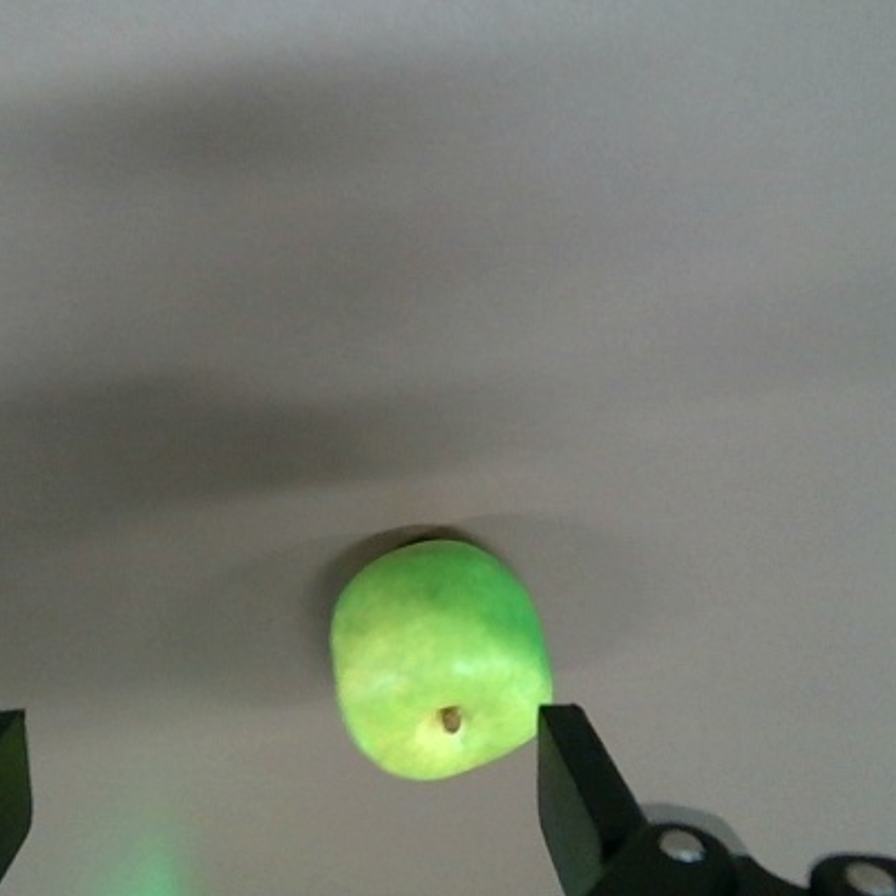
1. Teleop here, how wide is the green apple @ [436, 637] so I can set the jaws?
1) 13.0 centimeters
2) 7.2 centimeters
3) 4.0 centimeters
2
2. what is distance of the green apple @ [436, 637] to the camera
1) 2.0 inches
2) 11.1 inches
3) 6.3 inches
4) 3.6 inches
2
